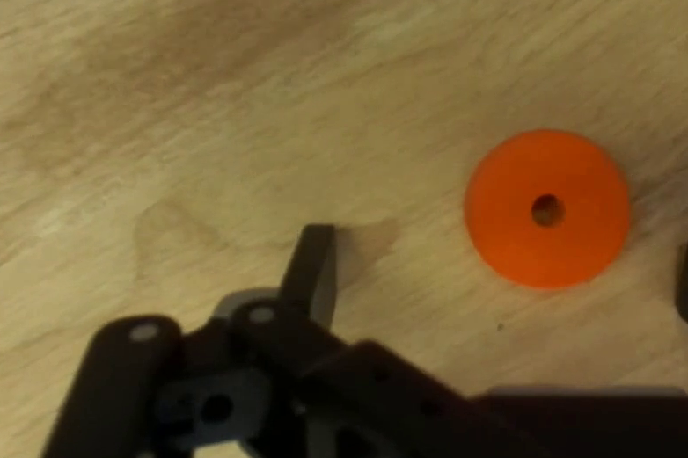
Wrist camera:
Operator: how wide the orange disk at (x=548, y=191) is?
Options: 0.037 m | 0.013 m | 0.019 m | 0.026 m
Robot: 0.037 m
